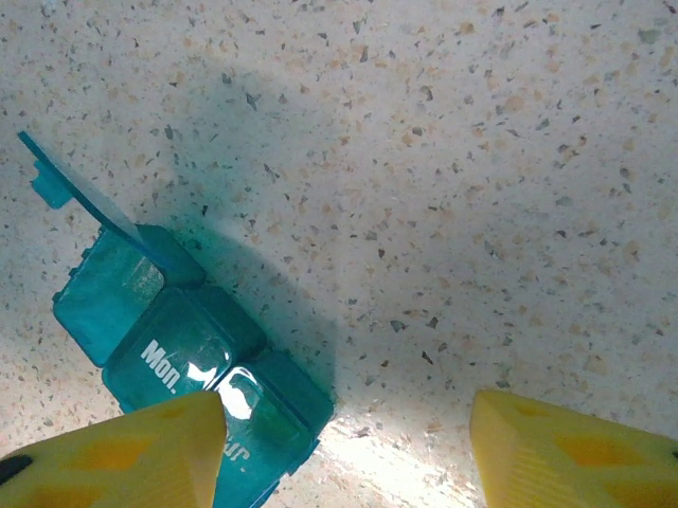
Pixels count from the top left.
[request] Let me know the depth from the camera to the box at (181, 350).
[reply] ~0.113 meters.
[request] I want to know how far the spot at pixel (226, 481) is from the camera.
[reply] ~0.109 meters.
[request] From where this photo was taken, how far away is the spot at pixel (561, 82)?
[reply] ~0.105 meters.
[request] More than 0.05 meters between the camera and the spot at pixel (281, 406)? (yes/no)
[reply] Yes.
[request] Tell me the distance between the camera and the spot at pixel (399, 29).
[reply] ~0.116 meters.
